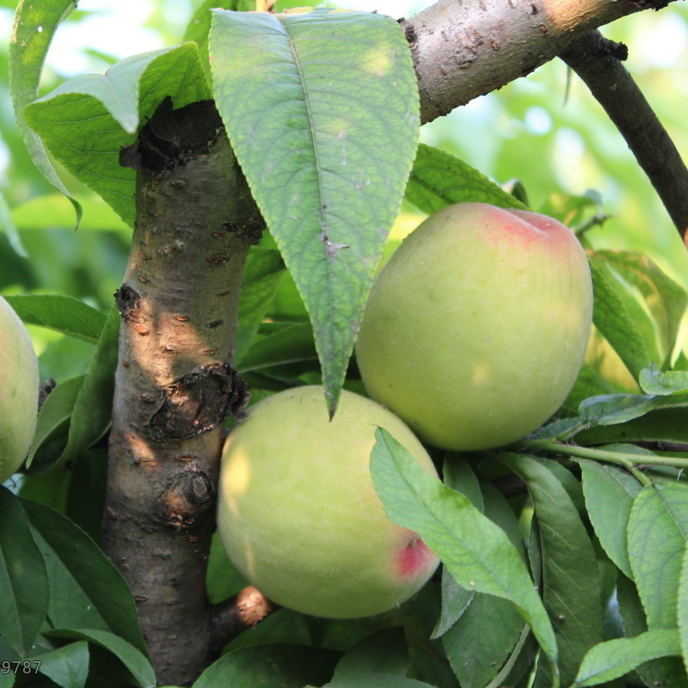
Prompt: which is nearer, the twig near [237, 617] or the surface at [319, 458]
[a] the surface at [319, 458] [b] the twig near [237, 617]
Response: [a] the surface at [319, 458]

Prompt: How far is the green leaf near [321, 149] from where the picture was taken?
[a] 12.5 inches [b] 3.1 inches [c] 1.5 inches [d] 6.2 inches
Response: [a] 12.5 inches

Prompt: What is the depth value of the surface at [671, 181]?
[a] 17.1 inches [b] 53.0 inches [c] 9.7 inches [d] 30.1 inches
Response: [a] 17.1 inches

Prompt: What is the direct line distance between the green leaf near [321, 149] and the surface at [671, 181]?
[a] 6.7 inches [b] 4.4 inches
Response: [a] 6.7 inches

